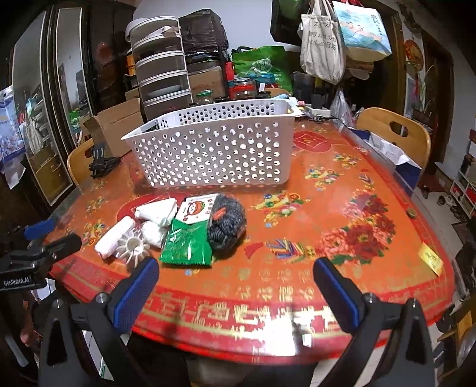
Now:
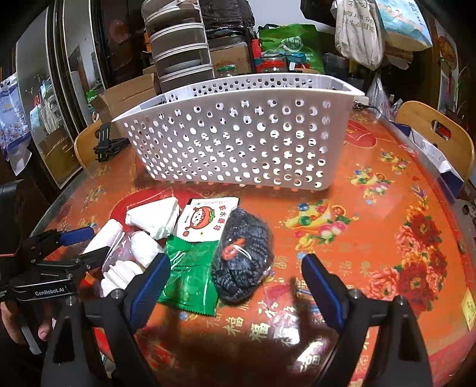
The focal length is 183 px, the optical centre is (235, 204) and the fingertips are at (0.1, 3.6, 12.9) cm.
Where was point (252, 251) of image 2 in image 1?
[231, 213]
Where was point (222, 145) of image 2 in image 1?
[208, 156]
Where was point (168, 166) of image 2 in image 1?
[166, 175]
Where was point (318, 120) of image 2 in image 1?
[271, 135]
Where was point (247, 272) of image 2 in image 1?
[230, 226]
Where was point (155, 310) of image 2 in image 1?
[165, 273]
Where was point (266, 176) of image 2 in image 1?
[240, 177]
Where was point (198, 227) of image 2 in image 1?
[194, 213]
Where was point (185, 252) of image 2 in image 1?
[185, 230]
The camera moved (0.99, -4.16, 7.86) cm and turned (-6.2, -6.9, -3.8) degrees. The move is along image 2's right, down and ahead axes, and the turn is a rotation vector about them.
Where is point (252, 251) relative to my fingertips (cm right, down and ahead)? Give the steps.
Match in image 1: (231, 213)
Lens distortion: small
Without the rotation = (231, 213) rotated by (6.2, 6.9, 3.8) degrees = (253, 194)
Shift in y = 194 - 251 = -57 px
Pixels from centre = 194 - 204 = -10 px
Depth = (focal length · move down - pixels from centre · move ahead) / shift = (183 · (-4.16) - (-10) · 7.86) / (-57) = (-761.28 - (-78.6)) / (-57) = -682.68 / (-57) = 12.0 cm
Right of the camera = (x - centre x) · depth / focal length = (252 - 235) · 12.0 / 183 = 1.1 cm
Down from the camera = (y - centre y) · depth / focal length = (251 - 204) · 12.0 / 183 = 3.1 cm
From the fingertips = (right, down, depth) - fingertips = (1.1, 3.1, 12.0) - (0.1, 3.6, 12.9) = (1.0, -0.5, -0.9) cm
Would closing now pinch that exact spot? yes
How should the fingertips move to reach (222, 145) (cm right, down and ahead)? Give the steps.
Match in image 1: (208, 156)
Lens distortion: too large to triangulate
Estimated depth ≈ 17.9 cm
Right of the camera ≈ -1.3 cm
Down from the camera ≈ -6.0 cm
From the fingertips = (right, down, depth) - fingertips = (-1.3, -6.0, 17.9) - (0.1, 3.6, 12.9) = (-1.4, -9.6, 5.0) cm
Would closing now pinch that exact spot? no
